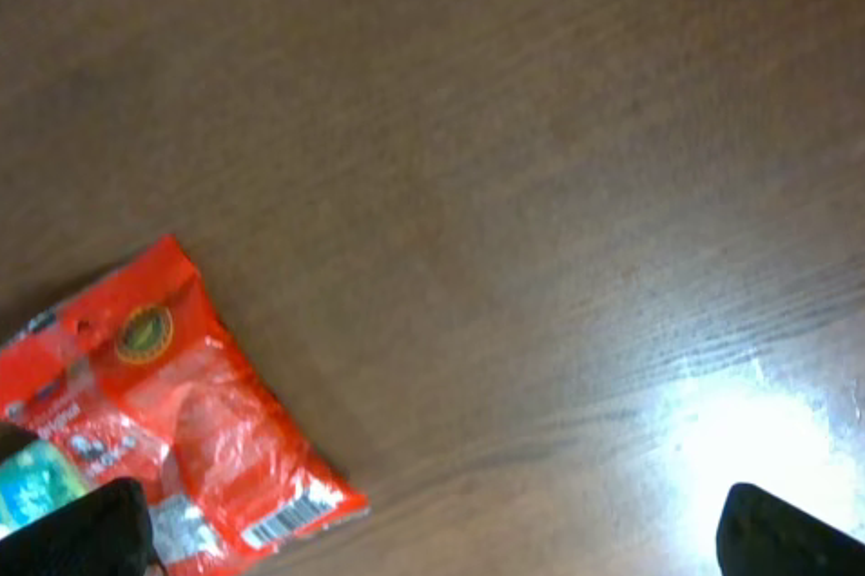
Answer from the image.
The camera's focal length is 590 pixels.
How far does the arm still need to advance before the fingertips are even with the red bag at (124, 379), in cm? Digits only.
15.3

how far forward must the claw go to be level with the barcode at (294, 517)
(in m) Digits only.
0.143

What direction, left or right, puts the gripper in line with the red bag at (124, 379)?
left

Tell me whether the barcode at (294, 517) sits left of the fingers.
Yes

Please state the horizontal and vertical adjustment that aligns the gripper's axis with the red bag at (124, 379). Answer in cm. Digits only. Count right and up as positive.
(-14.1, -7.3)

